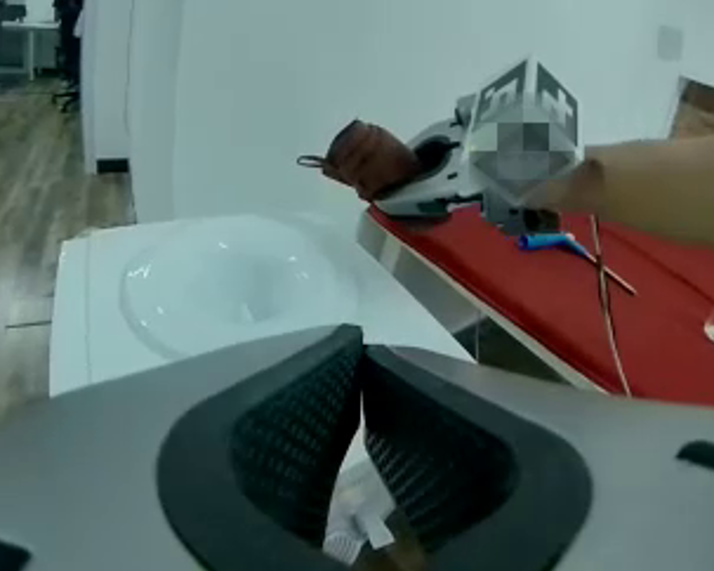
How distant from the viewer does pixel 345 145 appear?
1.017 ft

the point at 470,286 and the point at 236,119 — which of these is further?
the point at 470,286

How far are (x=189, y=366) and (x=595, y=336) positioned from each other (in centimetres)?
57.2

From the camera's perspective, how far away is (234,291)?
27.2 cm

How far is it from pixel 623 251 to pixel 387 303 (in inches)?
29.43

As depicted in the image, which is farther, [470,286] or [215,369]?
[470,286]

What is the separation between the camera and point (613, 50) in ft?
3.243

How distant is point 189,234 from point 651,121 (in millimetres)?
2446

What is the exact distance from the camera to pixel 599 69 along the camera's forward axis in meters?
0.995

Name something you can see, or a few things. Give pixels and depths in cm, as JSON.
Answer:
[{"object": "cloth", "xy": [359, 154], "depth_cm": 30.9}]

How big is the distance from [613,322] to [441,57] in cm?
57.0

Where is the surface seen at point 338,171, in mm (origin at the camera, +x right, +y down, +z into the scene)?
(-19, -110, 332)

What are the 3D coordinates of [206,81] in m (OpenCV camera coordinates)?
(-0.202, -0.255, 0.390)

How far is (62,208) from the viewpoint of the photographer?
157.8 centimetres

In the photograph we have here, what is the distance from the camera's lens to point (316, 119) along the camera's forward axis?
0.520m

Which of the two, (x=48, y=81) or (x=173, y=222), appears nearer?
(x=173, y=222)

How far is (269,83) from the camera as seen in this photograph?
0.441 metres

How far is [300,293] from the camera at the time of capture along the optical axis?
286mm
